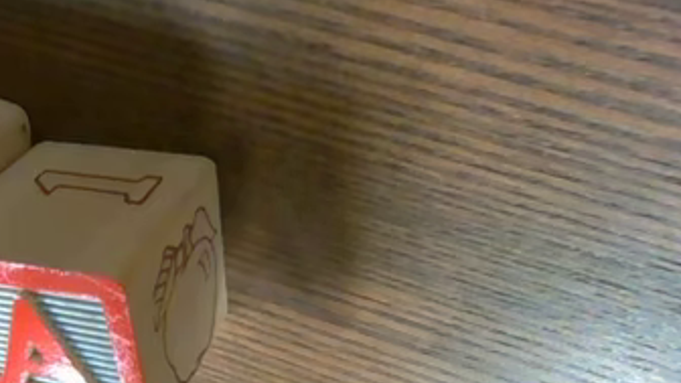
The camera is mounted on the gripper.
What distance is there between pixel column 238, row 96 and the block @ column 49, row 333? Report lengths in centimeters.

approx 4 cm

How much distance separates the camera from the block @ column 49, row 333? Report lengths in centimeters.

Somewhere near 8 cm.

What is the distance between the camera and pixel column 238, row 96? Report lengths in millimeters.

89 mm from the camera.

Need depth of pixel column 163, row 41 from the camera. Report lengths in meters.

Its depth is about 0.09 m.

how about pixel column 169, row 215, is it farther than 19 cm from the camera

No.

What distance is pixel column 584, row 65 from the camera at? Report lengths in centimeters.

Its depth is about 8 cm.

